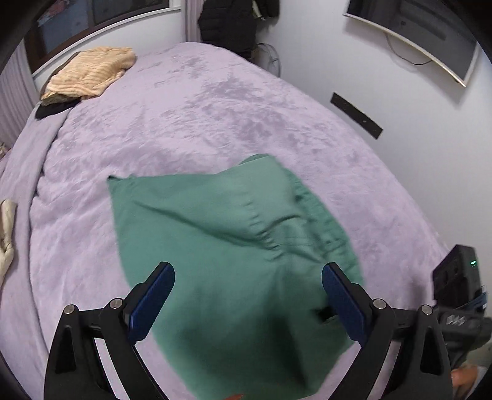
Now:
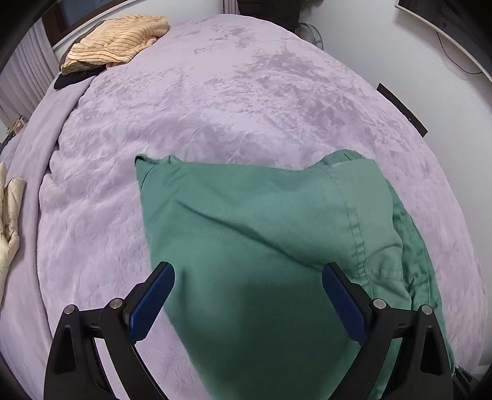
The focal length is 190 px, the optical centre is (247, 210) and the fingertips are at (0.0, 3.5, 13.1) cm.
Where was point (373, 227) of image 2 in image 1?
[267, 204]
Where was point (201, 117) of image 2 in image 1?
[155, 145]
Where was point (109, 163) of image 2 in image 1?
[88, 185]
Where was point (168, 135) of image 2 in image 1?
[131, 161]
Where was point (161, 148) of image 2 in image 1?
[126, 171]
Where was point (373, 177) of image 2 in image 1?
[269, 169]
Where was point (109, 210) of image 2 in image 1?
[89, 219]
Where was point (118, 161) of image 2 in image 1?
[96, 182]
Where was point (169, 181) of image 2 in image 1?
[128, 190]
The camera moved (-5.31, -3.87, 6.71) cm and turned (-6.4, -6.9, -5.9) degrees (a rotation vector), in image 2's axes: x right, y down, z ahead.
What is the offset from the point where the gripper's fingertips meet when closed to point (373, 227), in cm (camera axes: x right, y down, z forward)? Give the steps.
Same point in image 1: (267, 204)
Lens distortion: too large to triangulate
Depth ~ 14.2 cm
Right of the camera ~ 11.2 cm
Down from the camera ~ 1.6 cm
From the fingertips = (right, down, depth) - fingertips = (11.2, 1.6, 14.2) - (0.0, 3.5, 13.1) = (11.2, -1.9, 1.1) cm
If I closed now, would that point be between the fingertips? no
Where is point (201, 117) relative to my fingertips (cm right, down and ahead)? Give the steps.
Same point in image 1: (155, 145)
Lens distortion: too large to triangulate
Depth ~ 24.0 cm
Right of the camera ~ -6.5 cm
Down from the camera ~ -13.0 cm
From the fingertips = (right, down, depth) - fingertips = (-6.5, -13.0, 24.0) - (0.0, 3.5, 13.1) = (-6.5, -16.5, 10.9) cm
If I closed now, would that point be between the fingertips? no
